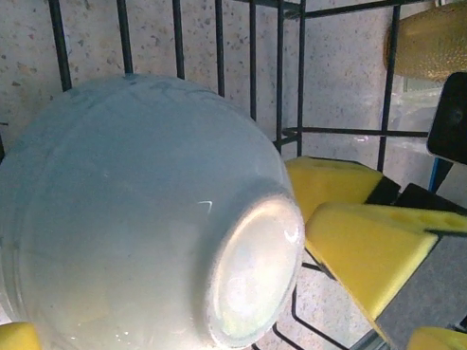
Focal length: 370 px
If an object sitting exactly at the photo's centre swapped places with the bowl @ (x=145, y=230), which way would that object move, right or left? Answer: Left
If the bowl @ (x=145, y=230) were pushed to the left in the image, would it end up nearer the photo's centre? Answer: No
